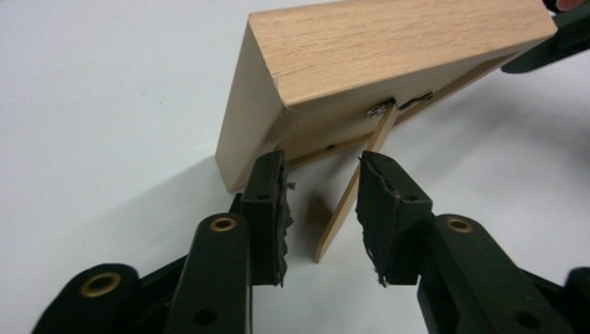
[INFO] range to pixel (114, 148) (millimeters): 190
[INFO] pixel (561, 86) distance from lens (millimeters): 304
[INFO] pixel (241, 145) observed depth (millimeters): 109
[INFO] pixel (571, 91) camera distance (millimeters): 302
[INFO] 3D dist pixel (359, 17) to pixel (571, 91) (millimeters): 334
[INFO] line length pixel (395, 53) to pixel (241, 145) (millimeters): 59
